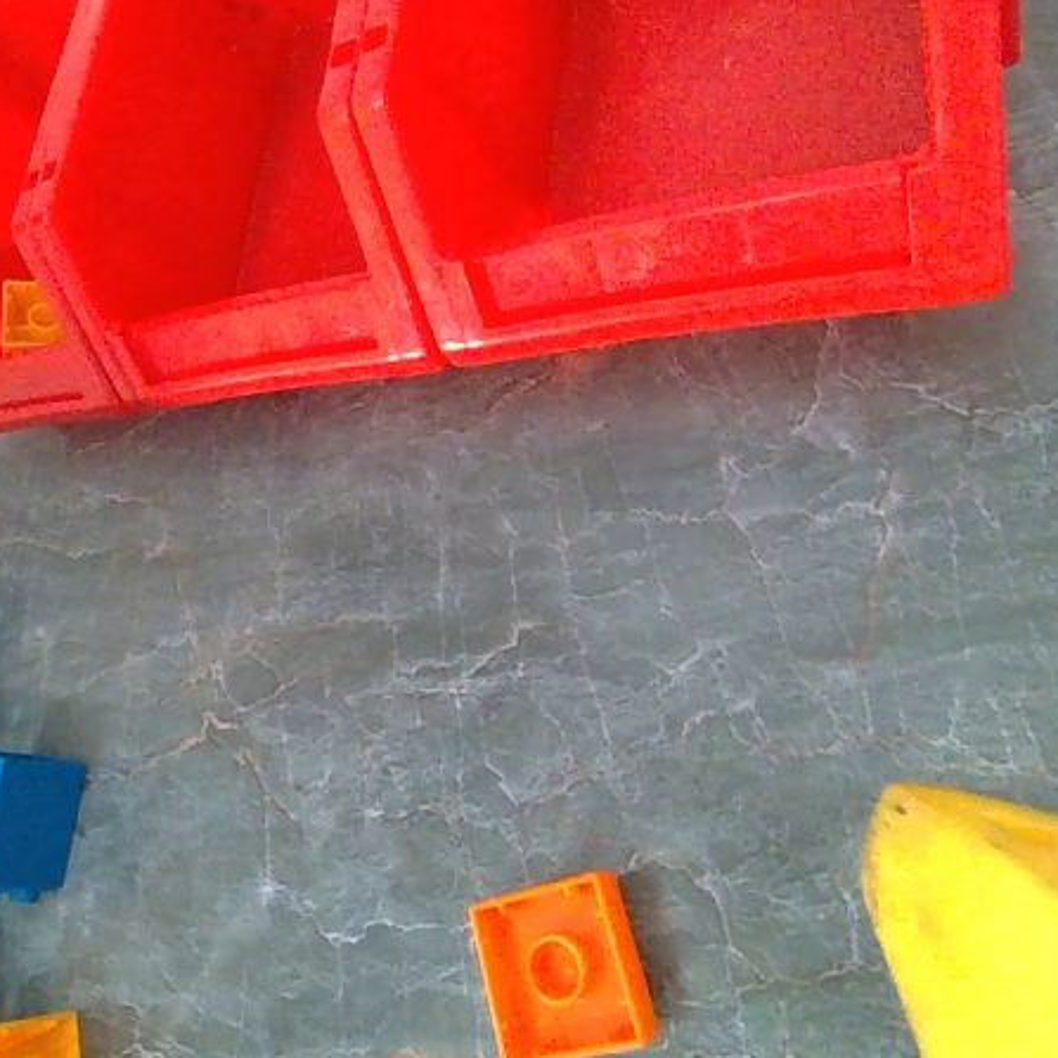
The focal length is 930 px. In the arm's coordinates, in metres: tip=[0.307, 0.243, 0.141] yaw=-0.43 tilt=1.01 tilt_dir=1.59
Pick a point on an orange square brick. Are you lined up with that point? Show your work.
Orange square brick: pixel (564, 964)
Where the gripper would land if it went straight down: (752, 856)
Error right in the picture ≈ -0.038 m
Error up in the picture ≈ -0.020 m
Picture right, in the arm's axes = (cos(yaw), sin(yaw)) = (cos(-0.43), sin(-0.43)) = (0.909, -0.417)
Picture up, in the arm's axes = (-sin(yaw), cos(yaw)) = (0.417, 0.909)
Move = error right · picture right + error up · picture up = -0.038 · (0.909, -0.417) + (-0.020) · (0.417, 0.909) = (-0.043, -0.002) m
Target = tip + move = (0.307, 0.243) + (-0.043, -0.002) = (0.264, 0.241) m
Length of the move = √((-0.043)² + (-0.002)²) = 0.043 m
Lined up (within 0.02 m)? 0.043 ≥ 0.02, so no
